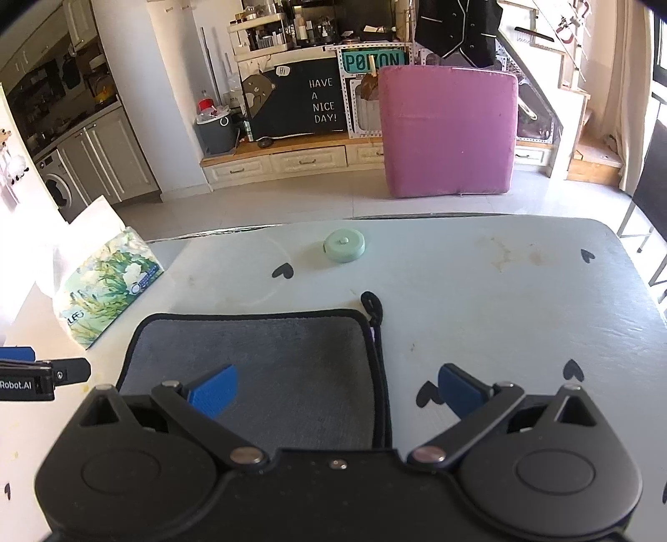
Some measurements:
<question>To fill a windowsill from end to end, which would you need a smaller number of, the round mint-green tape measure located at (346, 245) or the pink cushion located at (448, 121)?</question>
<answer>the pink cushion</answer>
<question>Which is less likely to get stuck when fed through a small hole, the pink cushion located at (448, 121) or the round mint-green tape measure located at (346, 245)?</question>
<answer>the round mint-green tape measure</answer>
